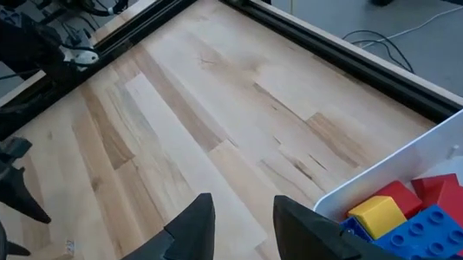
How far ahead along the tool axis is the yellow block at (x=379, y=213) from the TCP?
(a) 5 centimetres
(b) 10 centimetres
b
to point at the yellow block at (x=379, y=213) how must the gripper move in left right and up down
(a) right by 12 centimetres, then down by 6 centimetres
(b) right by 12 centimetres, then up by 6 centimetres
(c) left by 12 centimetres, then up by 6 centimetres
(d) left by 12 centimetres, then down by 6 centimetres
a
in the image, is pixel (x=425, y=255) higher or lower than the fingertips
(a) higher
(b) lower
b
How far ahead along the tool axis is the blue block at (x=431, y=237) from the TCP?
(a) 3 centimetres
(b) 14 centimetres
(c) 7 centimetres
c
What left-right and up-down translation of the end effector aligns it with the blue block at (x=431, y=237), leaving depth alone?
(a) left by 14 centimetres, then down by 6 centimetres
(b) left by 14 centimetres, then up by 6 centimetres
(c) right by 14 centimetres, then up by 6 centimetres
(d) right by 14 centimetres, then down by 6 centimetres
d
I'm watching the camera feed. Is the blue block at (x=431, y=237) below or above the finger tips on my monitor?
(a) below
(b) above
a
